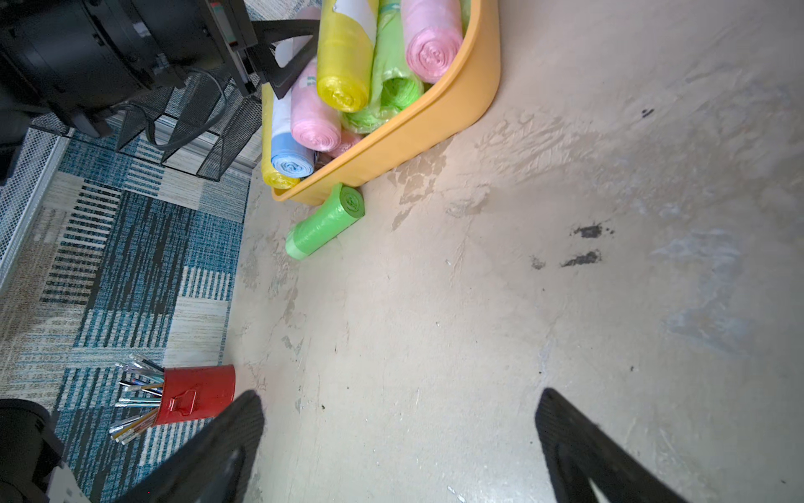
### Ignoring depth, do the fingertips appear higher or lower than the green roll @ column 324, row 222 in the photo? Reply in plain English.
In the photo, the fingertips appear lower than the green roll @ column 324, row 222.

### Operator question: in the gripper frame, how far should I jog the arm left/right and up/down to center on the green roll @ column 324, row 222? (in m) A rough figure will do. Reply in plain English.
Move 0.10 meters to the left and 0.05 meters down.

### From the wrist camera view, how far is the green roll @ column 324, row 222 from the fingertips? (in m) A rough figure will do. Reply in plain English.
The green roll @ column 324, row 222 is 0.31 meters away.

